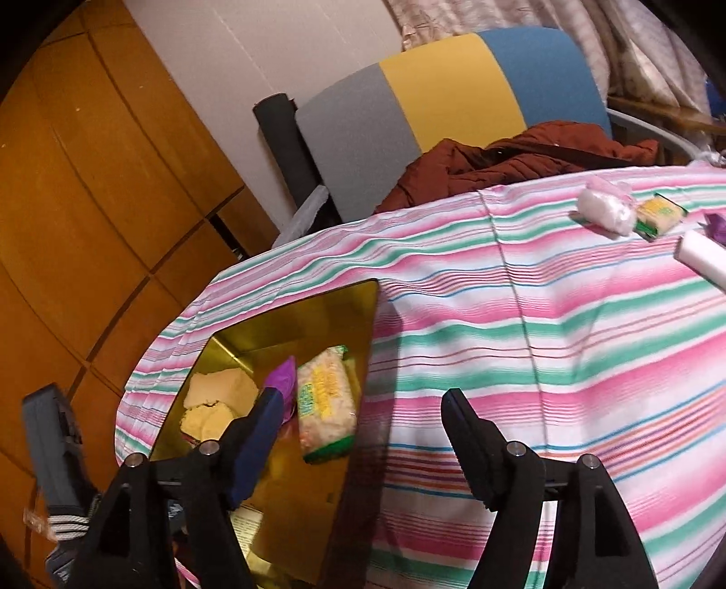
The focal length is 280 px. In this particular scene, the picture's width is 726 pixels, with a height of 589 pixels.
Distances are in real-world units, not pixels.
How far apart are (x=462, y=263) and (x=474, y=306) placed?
0.218 ft

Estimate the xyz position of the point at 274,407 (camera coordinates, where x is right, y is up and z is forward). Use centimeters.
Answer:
(-3.4, -3.6, 10.3)

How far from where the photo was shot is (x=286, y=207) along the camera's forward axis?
136.1 cm

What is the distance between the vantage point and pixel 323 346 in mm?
296

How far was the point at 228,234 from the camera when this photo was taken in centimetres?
108.1

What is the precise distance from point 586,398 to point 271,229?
1.507m

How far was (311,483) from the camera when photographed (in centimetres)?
19.0

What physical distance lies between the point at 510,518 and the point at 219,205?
135.0 cm

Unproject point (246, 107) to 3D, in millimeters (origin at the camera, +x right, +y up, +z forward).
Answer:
(-537, 981, 950)

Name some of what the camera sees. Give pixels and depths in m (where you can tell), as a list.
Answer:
- brown jacket (522, 153): 0.411 m
- white bar (703, 262)
- white wad (605, 208)
- rice-cracker packet (325, 403): 0.212 m
- purple scrap (717, 226)
- striped tablecloth (544, 362): 0.165 m

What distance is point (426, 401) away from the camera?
19.2 centimetres

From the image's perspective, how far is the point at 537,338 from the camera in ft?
0.590

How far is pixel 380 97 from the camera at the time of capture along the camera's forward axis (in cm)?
71.2

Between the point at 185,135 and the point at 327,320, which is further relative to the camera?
the point at 185,135

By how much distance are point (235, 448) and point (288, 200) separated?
4.748 ft

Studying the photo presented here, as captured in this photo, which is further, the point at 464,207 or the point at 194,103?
the point at 194,103

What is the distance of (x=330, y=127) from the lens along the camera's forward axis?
82.4 centimetres
